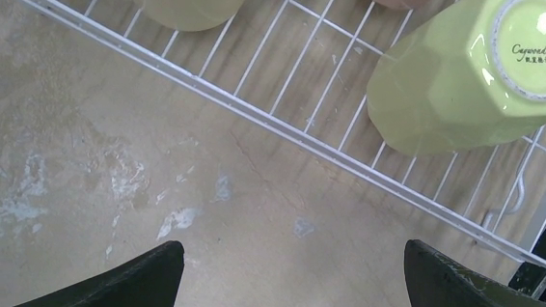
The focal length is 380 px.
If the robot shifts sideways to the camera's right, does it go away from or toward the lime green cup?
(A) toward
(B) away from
A
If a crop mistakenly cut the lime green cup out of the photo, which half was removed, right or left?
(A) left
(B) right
B
